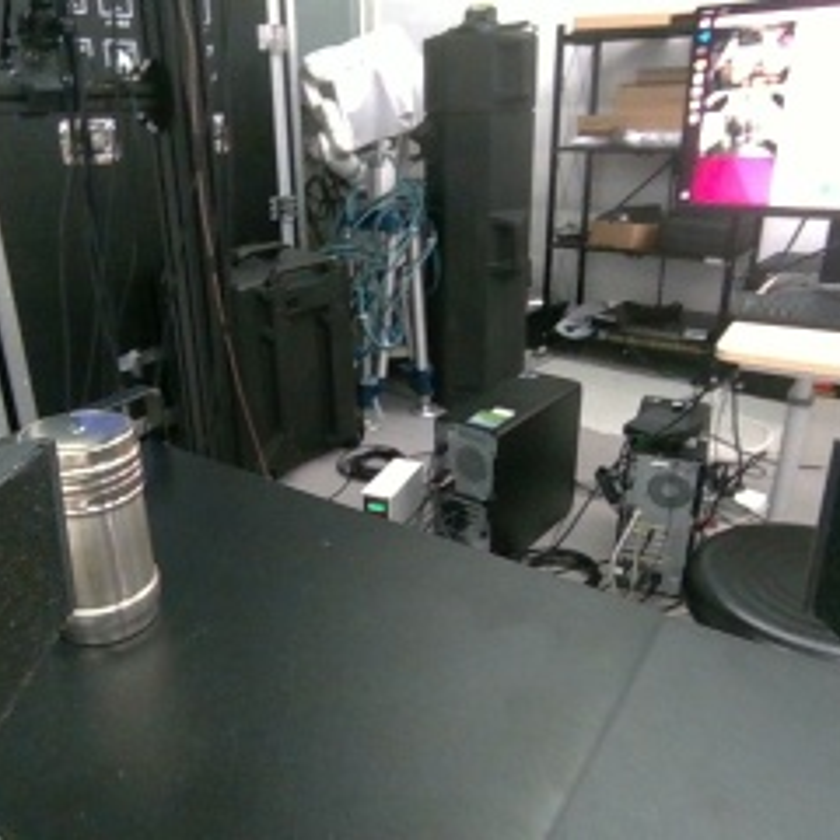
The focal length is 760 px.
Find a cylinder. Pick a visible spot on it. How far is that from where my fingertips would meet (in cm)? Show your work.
Where the fingertips would meet: pixel (427, 462), depth: about 11.2 cm
Cylinder: pixel (103, 477), depth: about 25.9 cm
Forward = object depth - fingertip depth = 25.9 - 11.2 = 14.7 cm
Right of the fingertips: about -9.9 cm
Down from the fingertips: about 1.4 cm
Total distance = sqrt(forward^2 + right^2 + down^2) = sqrt(14.7^2 + (-9.9)^2 + 1.4^2) = 17.8 cm
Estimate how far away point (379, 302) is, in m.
2.353
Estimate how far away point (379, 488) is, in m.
1.827
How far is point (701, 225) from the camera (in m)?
2.709
